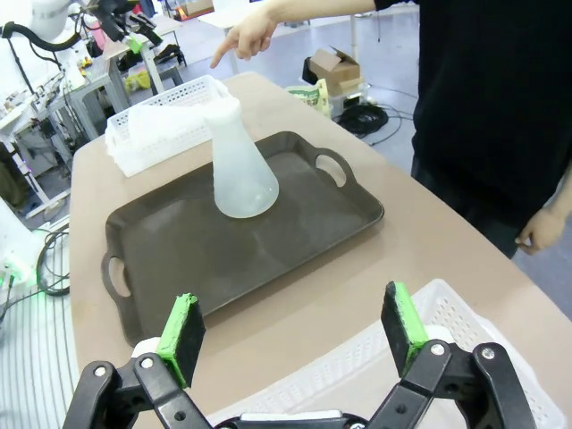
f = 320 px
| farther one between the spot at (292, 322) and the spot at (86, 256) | spot at (86, 256) |
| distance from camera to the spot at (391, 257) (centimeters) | 41 |
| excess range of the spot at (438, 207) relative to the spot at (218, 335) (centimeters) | 8 |
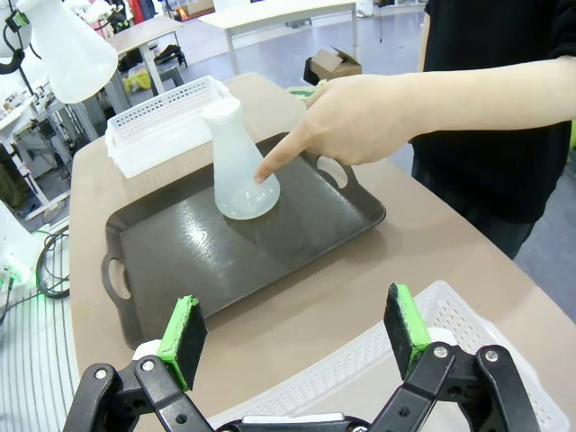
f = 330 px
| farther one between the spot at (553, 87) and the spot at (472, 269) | spot at (472, 269) |
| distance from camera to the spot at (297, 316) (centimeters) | 38 |
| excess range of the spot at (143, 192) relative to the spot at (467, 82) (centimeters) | 34 |
